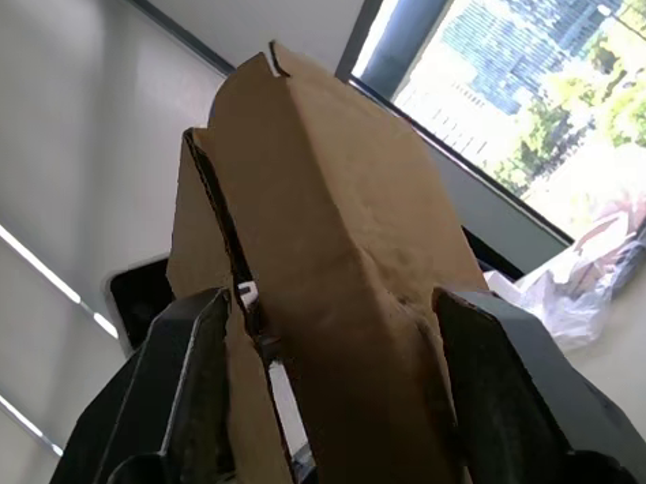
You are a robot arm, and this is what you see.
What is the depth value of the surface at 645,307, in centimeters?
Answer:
The depth is 46.4 centimeters.
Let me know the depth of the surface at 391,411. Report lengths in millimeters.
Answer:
Estimated at 81 millimeters.
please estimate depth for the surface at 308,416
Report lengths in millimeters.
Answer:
It's 93 millimeters away.
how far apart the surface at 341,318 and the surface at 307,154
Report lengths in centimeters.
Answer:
Close to 3.2 centimeters.
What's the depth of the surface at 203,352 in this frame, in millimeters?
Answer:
76 millimeters, roughly.
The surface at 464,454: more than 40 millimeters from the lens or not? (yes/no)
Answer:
Yes
